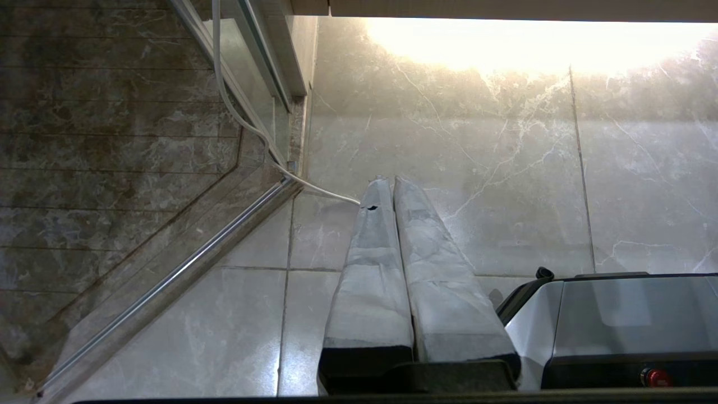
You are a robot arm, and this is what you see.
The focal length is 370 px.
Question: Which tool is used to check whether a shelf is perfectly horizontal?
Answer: A spirit level

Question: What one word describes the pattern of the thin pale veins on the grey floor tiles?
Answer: Marbled

Question: More than 150 cm between the camera and the surface at (x=332, y=180)? (Y/N)
Answer: N

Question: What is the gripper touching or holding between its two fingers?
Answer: The gripper doesn't appear to be holding anything, though a thin white cable runs up to the tip of one finger.

Question: Tell which is farther away: the surface at (x=222, y=338) or the surface at (x=513, y=131).
Answer: The surface at (x=513, y=131)

Question: Tell me the distance from the camera to the red button at (x=648, y=377). Round it.
Answer: 42 cm

Question: What is the depth value of the surface at (x=203, y=99)? Round it.
Answer: 73 cm

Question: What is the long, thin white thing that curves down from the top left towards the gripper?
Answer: It is a white cable or hose.

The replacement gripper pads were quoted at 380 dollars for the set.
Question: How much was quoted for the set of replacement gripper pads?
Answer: 380 dollars

